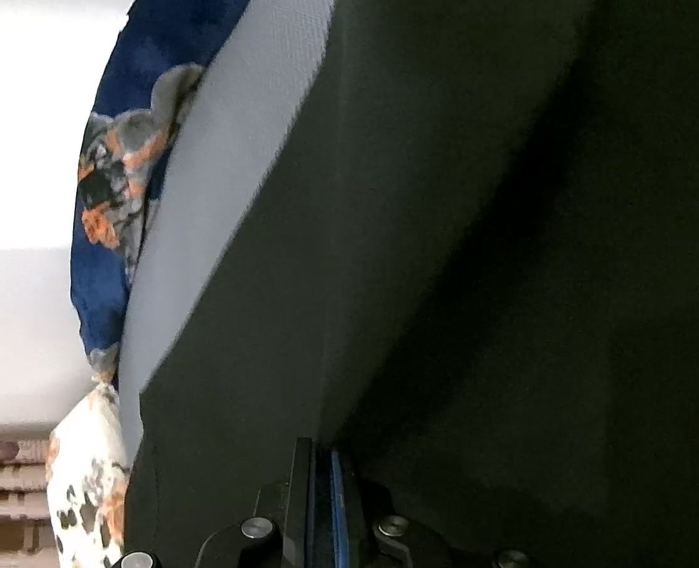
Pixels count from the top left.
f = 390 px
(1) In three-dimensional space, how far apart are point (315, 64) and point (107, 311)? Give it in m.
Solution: 0.572 m.
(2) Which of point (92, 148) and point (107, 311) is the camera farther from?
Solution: Point (107, 311).
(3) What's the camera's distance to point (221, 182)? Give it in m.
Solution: 0.301 m.
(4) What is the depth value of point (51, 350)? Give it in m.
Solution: 0.696 m.
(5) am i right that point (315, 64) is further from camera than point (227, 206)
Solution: Nope.
